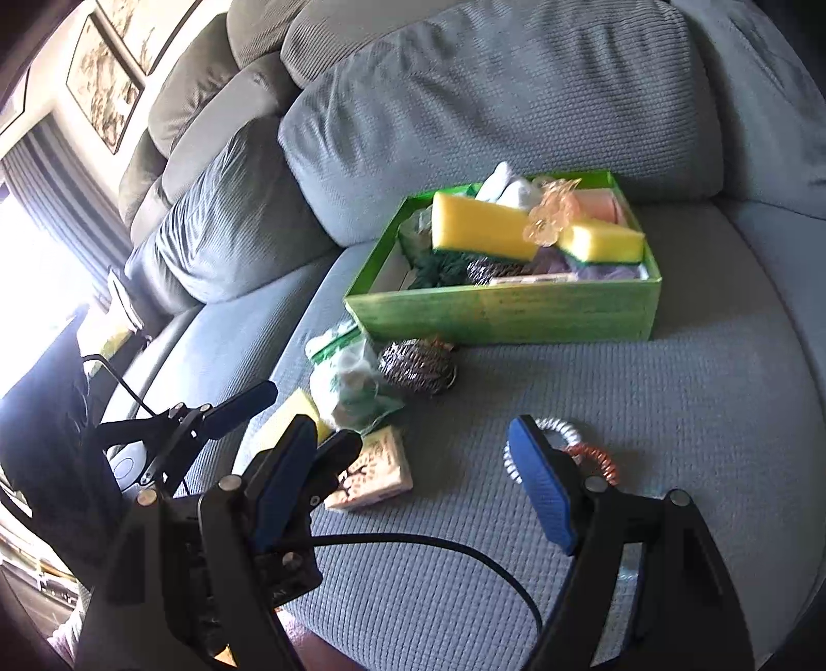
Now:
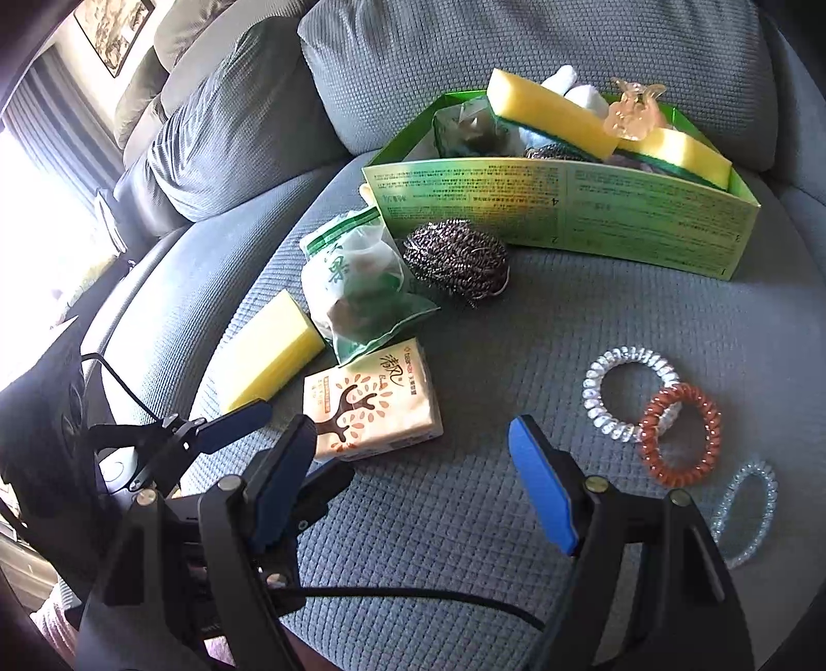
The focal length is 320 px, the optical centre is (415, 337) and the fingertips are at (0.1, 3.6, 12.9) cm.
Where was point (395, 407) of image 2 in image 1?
[379, 473]
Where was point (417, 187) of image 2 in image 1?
[384, 311]
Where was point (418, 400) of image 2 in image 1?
[393, 467]
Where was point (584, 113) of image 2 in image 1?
[515, 214]
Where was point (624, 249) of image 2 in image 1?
[549, 335]
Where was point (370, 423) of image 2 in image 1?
[364, 484]
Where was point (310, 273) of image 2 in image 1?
[315, 381]
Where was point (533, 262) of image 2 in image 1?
[476, 356]
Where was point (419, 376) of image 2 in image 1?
[392, 452]
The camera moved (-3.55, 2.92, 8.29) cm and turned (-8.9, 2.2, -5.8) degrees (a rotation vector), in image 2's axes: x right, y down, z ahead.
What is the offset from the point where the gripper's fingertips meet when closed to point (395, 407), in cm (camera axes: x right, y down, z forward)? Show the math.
Same point in image 1: (379, 473)
Lens distortion: too large to triangulate
Depth: about 15.6 cm
Right of the camera = (x - centre x) * depth / focal length = (395 - 415) * 15.6 / 320 = -1.0 cm
Down from the camera = (y - centre y) * depth / focal length = (407 - 337) * 15.6 / 320 = 3.4 cm
Offset = (right, down, depth) - fingertips = (-1.0, 3.4, 15.6) - (0.1, 3.6, 12.9) = (-1.1, -0.2, 2.7) cm
If I closed now, would that point be between the fingertips? no
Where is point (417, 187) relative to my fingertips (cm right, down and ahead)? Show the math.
Same point in image 1: (384, 311)
Lens distortion: too large to triangulate
Depth: about 19.7 cm
Right of the camera: about 0.1 cm
Down from the camera: about -10.1 cm
Offset = (right, down, depth) - fingertips = (0.1, -10.1, 19.7) - (0.1, 3.6, 12.9) = (0.0, -13.7, 6.8) cm
If I closed now, would that point be between the fingertips? no
